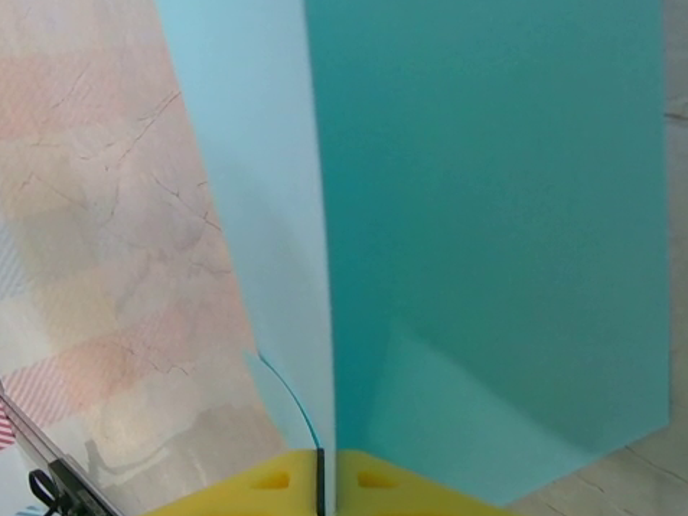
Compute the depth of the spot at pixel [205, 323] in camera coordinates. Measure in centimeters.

18.9

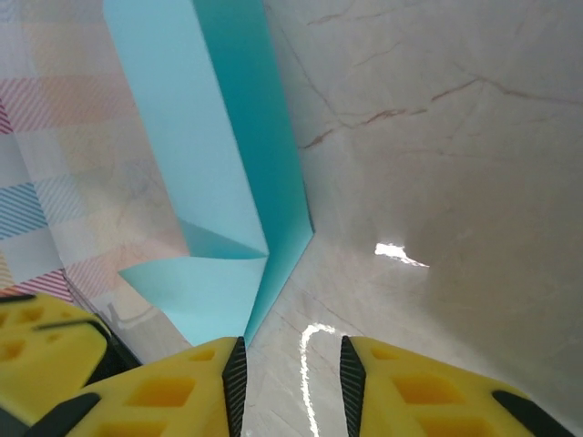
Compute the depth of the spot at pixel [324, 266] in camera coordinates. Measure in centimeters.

12.2

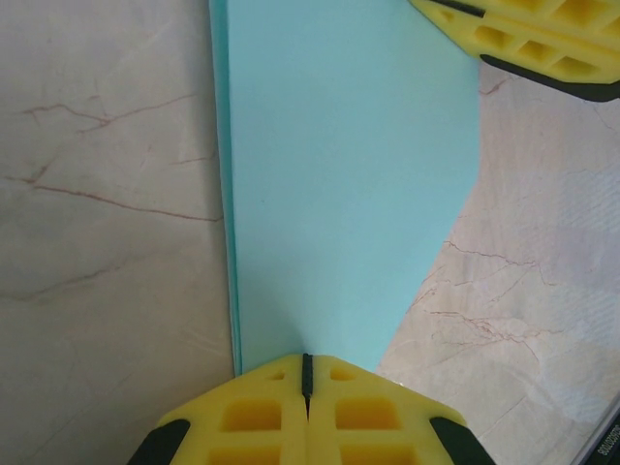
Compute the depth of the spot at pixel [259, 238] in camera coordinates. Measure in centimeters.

8.2

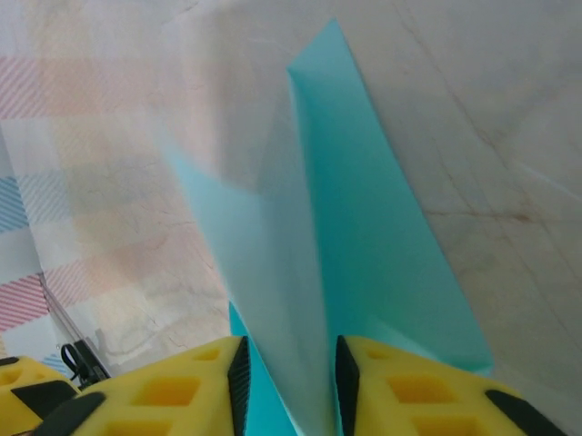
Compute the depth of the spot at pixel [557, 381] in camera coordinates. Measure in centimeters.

7.5

